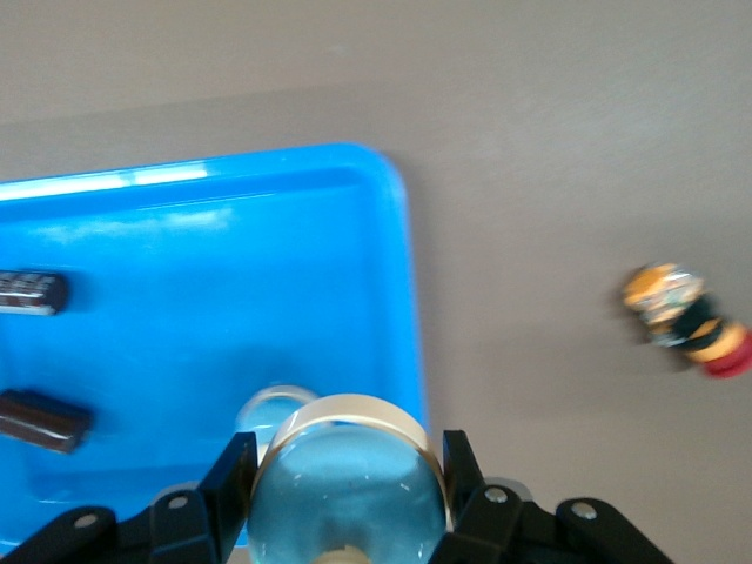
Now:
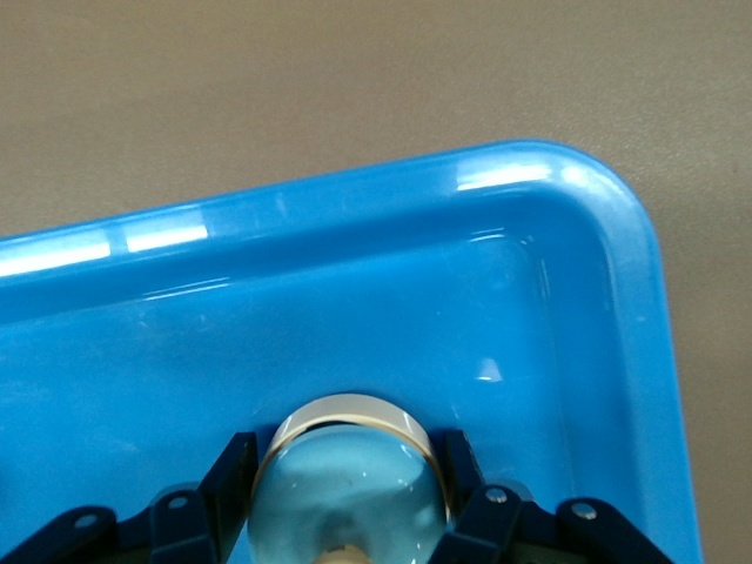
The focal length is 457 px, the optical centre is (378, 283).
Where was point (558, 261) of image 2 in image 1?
[369, 199]
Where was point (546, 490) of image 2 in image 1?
[365, 316]
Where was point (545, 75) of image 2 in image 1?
[376, 105]
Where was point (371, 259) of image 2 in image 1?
[283, 192]
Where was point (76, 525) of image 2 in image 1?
on the gripper
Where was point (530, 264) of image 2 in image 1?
[361, 201]
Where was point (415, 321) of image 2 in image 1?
[304, 226]
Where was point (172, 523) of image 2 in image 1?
on the gripper
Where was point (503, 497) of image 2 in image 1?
on the gripper
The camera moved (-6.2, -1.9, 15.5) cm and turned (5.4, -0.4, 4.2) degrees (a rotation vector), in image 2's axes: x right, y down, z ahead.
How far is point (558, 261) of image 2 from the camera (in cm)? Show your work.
Same point in image 1: (369, 199)
Lens distortion: small
With the camera's turn undone = (369, 199) rotated by (-5.4, 0.4, -4.2) degrees = (368, 244)
Disparity in x = 368 - 558 = -190 px
Pixels from centre = 368 - 378 = -10 px
Depth = (focal length * move right - pixels from centre * move ahead) / disparity = (457 * (-6.2) - (-10) * 15.5) / (-190) = (-2833.4 - (-155)) / (-190) = -2678.4 / (-190) = 14.1 cm
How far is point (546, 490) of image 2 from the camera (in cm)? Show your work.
Same point in image 1: (365, 316)
Lens distortion: small
With the camera's turn undone = (365, 316) rotated by (-5.4, 0.4, -4.2) degrees = (372, 360)
Disparity in x = 372 - 546 = -174 px
Pixels from centre = 372 - 378 = -6 px
Depth = (focal length * move right - pixels from centre * move ahead) / disparity = (457 * (-6.2) - (-6) * 15.5) / (-174) = (-2833.4 - (-93)) / (-174) = -2740.4 / (-174) = 15.7 cm
